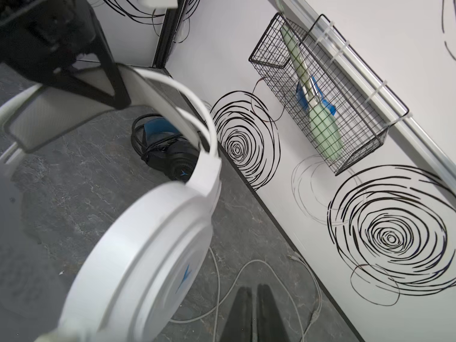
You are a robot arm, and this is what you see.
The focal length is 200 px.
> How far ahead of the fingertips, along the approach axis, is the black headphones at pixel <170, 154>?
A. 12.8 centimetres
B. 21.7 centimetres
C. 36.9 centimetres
C. 36.9 centimetres
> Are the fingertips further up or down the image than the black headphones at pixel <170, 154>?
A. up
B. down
B. down
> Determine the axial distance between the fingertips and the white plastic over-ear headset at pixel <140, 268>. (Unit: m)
0.005 metres
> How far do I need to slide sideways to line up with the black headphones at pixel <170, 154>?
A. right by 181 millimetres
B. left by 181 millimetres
B. left by 181 millimetres
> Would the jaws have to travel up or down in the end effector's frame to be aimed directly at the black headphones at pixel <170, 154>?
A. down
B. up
A. down
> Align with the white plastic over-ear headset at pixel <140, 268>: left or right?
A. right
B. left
B. left
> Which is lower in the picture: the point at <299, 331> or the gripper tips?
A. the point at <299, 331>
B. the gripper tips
A. the point at <299, 331>
